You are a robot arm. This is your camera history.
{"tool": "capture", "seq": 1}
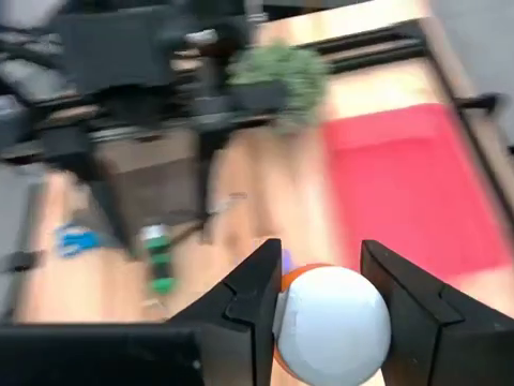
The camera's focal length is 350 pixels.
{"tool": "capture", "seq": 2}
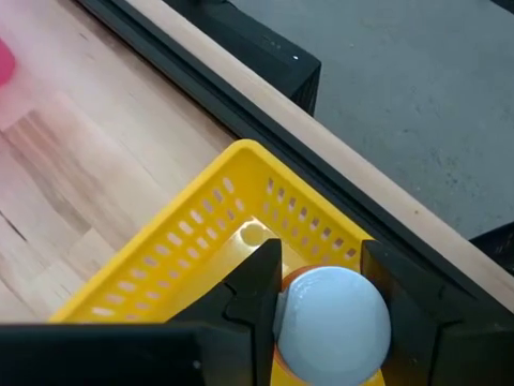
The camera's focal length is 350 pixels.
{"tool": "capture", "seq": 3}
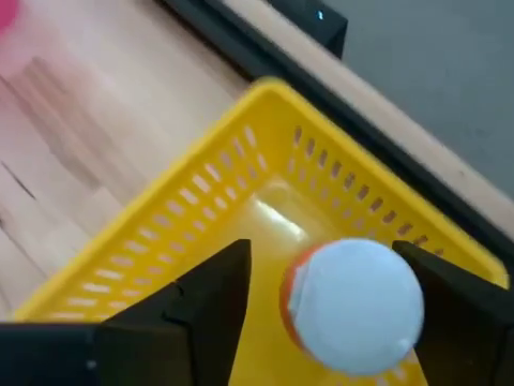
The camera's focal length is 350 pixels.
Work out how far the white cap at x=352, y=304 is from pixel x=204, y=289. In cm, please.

3.0 cm

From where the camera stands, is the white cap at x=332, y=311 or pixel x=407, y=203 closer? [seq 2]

the white cap at x=332, y=311

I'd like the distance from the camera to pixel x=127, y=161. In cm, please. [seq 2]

22.5 cm

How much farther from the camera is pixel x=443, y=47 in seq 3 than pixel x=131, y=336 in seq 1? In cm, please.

108.4 cm

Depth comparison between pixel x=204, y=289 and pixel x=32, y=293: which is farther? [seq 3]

pixel x=32, y=293

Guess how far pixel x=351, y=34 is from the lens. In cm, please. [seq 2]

130.1 cm

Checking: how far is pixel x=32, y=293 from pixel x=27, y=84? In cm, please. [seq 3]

12.1 cm

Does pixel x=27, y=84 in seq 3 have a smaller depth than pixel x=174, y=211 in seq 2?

nope

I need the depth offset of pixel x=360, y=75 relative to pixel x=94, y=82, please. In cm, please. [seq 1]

44.0 cm

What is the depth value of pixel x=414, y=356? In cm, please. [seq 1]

6.6 cm

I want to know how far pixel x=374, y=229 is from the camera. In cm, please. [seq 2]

18.3 cm

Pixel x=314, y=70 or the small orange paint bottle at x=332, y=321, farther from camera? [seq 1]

pixel x=314, y=70

